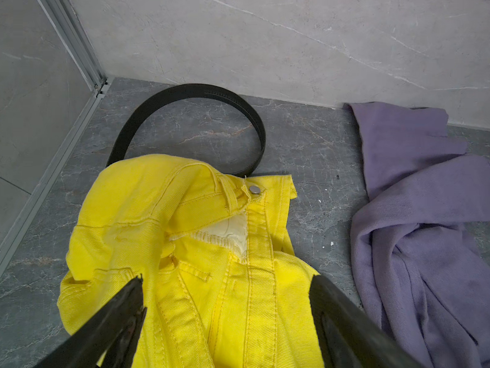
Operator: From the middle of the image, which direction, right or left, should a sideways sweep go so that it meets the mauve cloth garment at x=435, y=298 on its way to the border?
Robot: right
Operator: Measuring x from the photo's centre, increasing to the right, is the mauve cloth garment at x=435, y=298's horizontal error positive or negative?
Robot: positive
